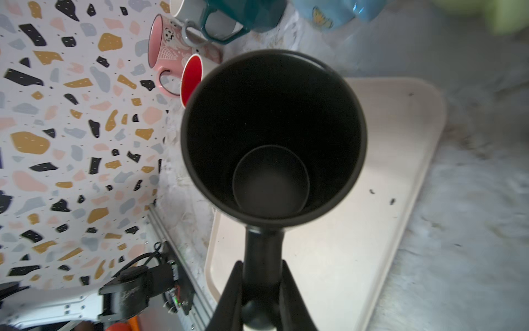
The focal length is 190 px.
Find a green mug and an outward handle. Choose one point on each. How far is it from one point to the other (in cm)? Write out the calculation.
Green mug: at (258, 14), depth ≈ 25.8 cm
Outward handle: at (162, 69), depth ≈ 34.1 cm
Difference across the image ≈ 17.9 cm
Depth difference = 34.1 - 25.8 = 8.3 cm
Straight-line distance = √(difference across the image² + depth difference²) = √(17.9² + 8.3²) = 19.7 cm
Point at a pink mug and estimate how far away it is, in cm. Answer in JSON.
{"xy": [169, 53], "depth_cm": 32.9}
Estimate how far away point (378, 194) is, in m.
0.180
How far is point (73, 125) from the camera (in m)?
0.530
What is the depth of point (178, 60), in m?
0.342
